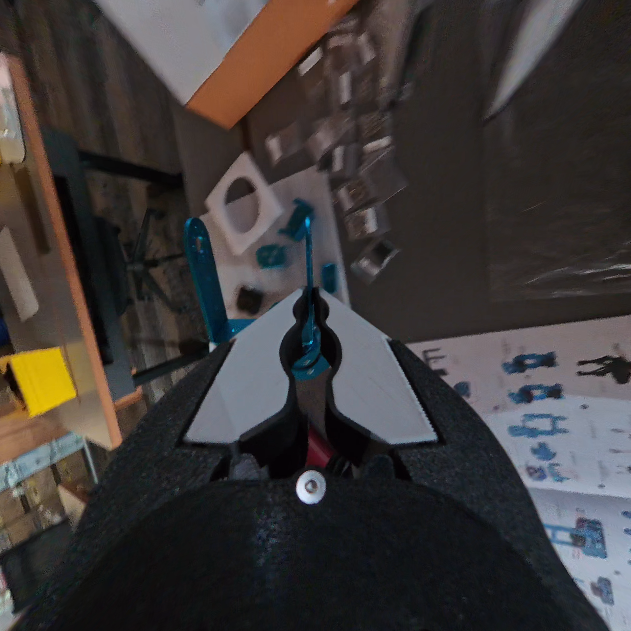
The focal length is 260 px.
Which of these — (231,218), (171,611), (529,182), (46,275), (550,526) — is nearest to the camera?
(171,611)

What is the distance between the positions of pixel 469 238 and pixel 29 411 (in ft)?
4.36

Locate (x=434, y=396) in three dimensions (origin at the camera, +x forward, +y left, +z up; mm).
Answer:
(75, -34, -23)

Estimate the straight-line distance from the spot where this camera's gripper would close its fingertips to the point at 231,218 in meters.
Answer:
0.40

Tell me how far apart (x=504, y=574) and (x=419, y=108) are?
412 mm

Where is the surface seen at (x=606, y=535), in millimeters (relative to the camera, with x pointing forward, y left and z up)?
(312, -343, -260)

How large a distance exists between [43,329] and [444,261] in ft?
4.51

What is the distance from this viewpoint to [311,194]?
40.1 centimetres

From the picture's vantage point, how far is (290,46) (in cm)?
34.4

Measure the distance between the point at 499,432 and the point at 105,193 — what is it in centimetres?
255.0

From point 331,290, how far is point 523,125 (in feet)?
0.94

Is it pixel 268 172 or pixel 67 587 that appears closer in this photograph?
pixel 67 587

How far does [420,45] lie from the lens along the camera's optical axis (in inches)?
12.00

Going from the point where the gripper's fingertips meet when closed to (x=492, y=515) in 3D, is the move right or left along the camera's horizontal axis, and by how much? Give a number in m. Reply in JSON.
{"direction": "right", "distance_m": 0.034}

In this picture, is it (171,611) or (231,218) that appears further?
(231,218)

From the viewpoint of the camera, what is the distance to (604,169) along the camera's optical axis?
0.850 feet

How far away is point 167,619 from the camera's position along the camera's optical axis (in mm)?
37

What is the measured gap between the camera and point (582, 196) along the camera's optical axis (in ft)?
0.89

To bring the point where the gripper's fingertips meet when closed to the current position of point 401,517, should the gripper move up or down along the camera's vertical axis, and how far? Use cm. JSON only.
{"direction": "down", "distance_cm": 5.1}

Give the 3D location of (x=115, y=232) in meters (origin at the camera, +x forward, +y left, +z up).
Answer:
(1.306, 0.986, 0.411)

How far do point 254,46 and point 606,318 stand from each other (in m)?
0.51

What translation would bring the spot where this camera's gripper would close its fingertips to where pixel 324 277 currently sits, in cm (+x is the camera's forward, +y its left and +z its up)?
(26.1, -1.4, 4.4)

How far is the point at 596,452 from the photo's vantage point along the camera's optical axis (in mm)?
305

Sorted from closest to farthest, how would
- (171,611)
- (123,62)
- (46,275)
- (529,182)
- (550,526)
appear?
(171,611) → (529,182) → (550,526) → (46,275) → (123,62)

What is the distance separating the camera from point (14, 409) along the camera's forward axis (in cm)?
170.4

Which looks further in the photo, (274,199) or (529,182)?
(274,199)

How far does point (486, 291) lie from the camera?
326mm
